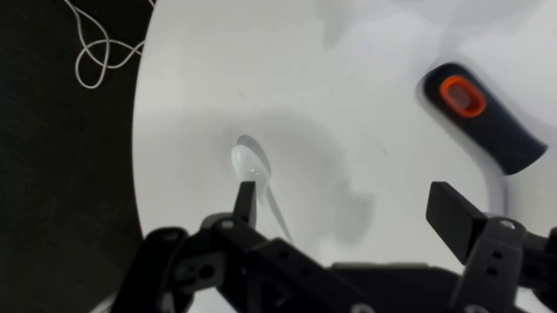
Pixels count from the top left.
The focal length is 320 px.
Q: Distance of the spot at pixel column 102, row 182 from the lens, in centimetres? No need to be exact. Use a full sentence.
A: In this image, the depth of the spot at pixel column 102, row 182 is roughly 123 cm.
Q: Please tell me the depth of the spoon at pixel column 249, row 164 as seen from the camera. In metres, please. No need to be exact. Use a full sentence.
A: The spoon at pixel column 249, row 164 appears at a camera distance of 0.32 m.
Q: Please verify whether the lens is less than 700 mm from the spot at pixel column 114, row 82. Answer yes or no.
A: No.
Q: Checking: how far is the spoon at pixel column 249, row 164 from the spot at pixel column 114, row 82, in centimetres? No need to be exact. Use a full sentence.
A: The Euclidean distance from the spoon at pixel column 249, row 164 to the spot at pixel column 114, row 82 measures 100 cm.
